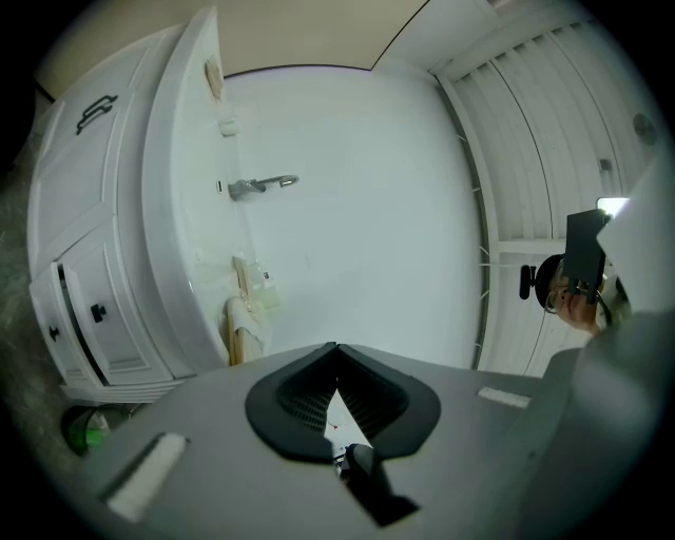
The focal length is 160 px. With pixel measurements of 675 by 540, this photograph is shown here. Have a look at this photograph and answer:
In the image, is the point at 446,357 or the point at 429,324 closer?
the point at 429,324

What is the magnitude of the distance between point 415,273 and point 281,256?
2.536ft

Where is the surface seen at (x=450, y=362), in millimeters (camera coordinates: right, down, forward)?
(1159, 952, 1266)

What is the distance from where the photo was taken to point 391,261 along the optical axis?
2.778ft

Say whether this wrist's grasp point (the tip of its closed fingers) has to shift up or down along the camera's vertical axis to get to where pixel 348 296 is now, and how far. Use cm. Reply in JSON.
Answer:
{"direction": "down", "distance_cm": 8.7}

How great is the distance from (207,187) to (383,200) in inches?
31.04

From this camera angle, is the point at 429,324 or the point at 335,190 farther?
the point at 429,324

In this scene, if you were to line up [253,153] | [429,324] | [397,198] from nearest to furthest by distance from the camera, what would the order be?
[253,153], [397,198], [429,324]

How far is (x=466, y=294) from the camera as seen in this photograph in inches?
47.72

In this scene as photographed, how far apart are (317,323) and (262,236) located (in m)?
0.462

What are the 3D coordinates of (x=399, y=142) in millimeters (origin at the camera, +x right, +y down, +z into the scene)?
(395, -790, 807)

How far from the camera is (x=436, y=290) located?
3.344 ft

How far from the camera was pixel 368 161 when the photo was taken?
746 mm

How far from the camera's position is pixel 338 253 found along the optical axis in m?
0.732

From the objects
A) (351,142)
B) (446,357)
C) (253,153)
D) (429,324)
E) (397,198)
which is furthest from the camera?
(446,357)

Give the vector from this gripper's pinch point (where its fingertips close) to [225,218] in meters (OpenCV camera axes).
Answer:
(-0.399, -0.229, 0.371)

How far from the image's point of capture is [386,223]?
813 mm

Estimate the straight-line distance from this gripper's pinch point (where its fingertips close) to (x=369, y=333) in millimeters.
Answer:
816

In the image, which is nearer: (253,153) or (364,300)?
(253,153)

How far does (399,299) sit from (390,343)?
289mm

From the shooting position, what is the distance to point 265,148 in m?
0.565

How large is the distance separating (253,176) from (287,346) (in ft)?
2.519

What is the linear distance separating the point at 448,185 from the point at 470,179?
0.486 m

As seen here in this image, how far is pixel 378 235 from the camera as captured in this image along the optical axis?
801 millimetres

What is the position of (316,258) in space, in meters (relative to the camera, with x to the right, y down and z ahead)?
(-0.086, -0.043, 0.700)

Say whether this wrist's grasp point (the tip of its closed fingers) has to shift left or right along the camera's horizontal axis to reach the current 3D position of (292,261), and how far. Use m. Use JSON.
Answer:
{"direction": "left", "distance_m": 0.194}

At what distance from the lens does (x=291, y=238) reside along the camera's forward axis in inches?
25.72
